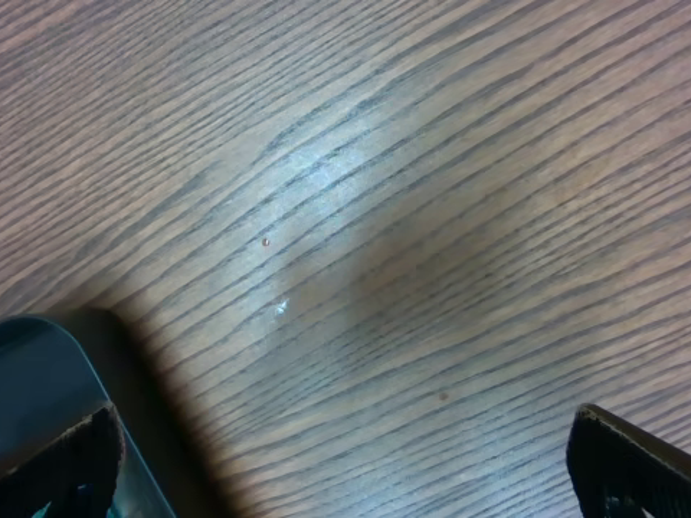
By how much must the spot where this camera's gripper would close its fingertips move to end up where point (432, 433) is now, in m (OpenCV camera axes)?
(0.042, 0.049, 0.127)

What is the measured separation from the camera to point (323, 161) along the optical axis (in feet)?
0.682

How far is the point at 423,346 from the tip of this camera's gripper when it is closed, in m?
0.127

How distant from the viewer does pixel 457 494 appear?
0.225 meters

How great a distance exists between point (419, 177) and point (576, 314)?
9.4cm

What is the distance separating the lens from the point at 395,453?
224 mm

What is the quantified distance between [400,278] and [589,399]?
0.340 feet

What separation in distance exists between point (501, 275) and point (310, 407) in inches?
4.29

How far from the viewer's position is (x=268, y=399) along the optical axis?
0.225 m

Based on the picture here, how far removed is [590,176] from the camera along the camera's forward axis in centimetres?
20.1

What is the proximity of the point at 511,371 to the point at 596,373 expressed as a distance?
0.038 metres

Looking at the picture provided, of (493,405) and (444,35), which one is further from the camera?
(493,405)

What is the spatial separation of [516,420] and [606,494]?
14.4 cm

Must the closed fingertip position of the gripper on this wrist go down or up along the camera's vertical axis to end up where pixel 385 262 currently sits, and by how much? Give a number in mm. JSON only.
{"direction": "up", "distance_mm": 33}

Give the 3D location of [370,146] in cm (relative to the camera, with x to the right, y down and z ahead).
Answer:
(1.1, -5.0, 20.5)

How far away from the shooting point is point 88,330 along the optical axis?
19.5 centimetres

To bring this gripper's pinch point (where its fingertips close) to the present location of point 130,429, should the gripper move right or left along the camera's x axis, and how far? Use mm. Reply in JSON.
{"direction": "left", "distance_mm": 87}

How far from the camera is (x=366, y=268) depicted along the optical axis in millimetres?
213

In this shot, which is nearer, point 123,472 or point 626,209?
point 626,209

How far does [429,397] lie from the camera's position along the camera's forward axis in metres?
0.219

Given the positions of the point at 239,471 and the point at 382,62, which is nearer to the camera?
the point at 382,62

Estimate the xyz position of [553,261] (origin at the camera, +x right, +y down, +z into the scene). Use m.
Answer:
(0.092, 0.001, 0.207)

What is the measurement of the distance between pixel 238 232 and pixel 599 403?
18.4 centimetres

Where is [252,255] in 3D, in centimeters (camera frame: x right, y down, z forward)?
(-4.3, -0.2, 21.6)

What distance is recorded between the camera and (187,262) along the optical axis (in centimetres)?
21.8
